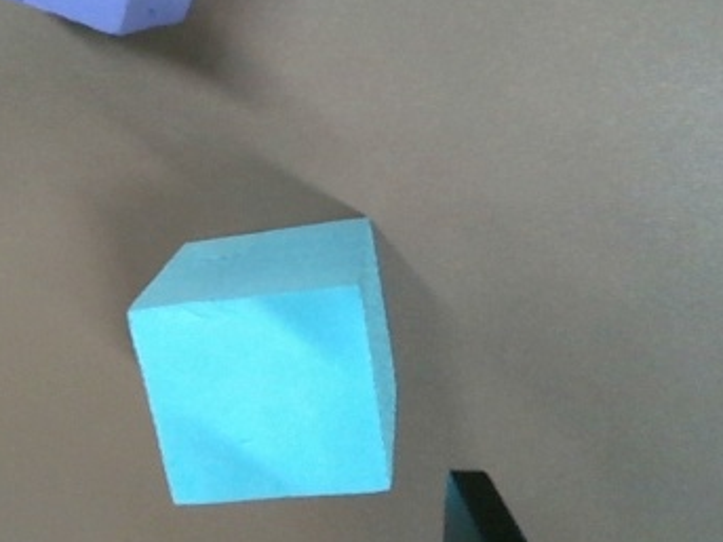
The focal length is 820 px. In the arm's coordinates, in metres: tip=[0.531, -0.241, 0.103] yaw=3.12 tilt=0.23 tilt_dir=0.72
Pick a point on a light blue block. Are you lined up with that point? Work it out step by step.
Light blue block: pixel (262, 342)
Spot straight below the gripper: (249, 397)
Gap right in the image ≈ 0.004 m
Gap up in the image ≈ 0.016 m
Image right, in the arm's axes = (cos(yaw), sin(yaw)) = (cos(3.12), sin(3.12)) = (-1.000, 0.022)
Image up, in the arm's axes = (-sin(yaw), cos(yaw)) = (-0.022, -1.000)
Move = gap right × image right + gap up × image up = 0.004 × (-1.000, 0.022) + 0.016 × (-0.022, -1.000) = (-0.004, -0.016) m
New position = tip + move = (0.531, -0.241) + (-0.004, -0.016) = (0.527, -0.257) m
Length of the move = √((-0.004)² + (-0.016)²) = 0.016 m
Lined up (within 0.02 m)? 0.016 < 0.02, so yes
